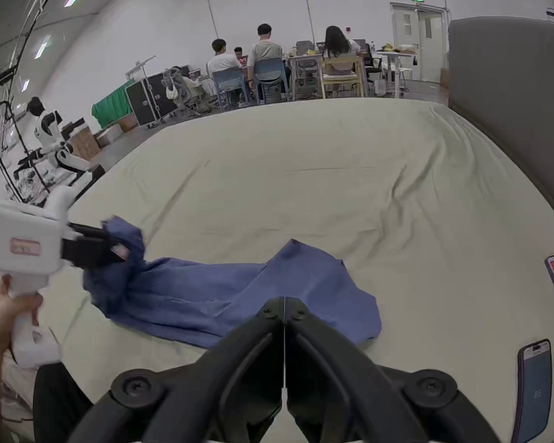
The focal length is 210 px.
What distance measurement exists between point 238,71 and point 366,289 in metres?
3.51

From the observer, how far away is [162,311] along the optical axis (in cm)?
29.0

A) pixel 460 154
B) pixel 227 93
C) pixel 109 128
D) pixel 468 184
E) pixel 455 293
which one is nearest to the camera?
pixel 455 293

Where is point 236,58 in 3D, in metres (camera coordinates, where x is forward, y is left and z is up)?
(2.601, 0.641, 2.479)

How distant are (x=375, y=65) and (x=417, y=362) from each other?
4801mm

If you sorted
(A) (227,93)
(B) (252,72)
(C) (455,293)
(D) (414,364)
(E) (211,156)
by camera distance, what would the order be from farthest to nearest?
(A) (227,93)
(B) (252,72)
(E) (211,156)
(C) (455,293)
(D) (414,364)

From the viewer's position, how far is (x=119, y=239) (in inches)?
10.56

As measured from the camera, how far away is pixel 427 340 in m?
0.20

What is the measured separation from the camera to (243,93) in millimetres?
3141

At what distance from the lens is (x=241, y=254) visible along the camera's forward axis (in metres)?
0.38

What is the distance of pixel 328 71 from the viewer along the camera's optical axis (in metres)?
2.31

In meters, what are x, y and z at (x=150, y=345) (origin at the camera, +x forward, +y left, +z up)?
(0.267, 0.204, -0.200)

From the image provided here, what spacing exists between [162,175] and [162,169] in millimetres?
56

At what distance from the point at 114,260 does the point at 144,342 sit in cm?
14.1

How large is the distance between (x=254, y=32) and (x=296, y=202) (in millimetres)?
6134

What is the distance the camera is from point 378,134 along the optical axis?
0.62 metres

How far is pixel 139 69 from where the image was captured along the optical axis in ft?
16.88

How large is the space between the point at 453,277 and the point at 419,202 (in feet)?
0.60

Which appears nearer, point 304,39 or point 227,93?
point 227,93

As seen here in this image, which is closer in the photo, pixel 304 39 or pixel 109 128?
pixel 304 39

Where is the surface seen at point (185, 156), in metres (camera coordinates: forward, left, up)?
(0.799, 0.378, 0.262)

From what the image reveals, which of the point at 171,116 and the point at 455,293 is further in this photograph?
the point at 171,116

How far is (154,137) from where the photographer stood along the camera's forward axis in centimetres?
130.8
